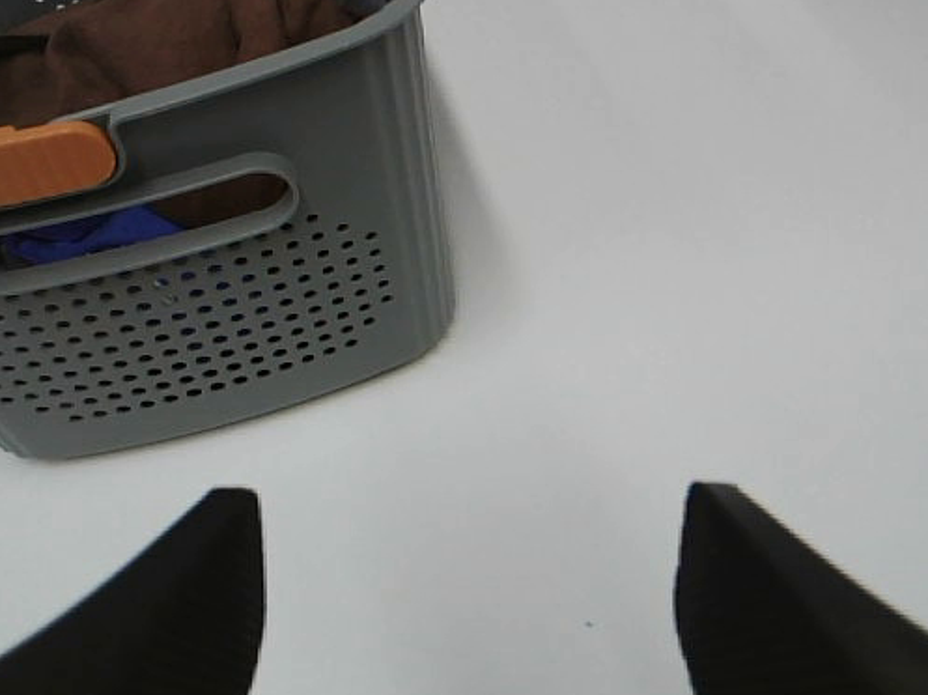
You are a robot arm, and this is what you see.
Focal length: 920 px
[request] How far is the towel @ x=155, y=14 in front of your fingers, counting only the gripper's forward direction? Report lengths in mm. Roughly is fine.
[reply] approximately 340 millimeters
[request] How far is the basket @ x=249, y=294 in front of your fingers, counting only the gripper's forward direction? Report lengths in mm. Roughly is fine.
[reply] approximately 248 millimeters
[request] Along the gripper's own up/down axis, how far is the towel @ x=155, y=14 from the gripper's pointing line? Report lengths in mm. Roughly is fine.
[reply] 48 millimeters up
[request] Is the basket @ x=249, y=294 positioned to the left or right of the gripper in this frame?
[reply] left
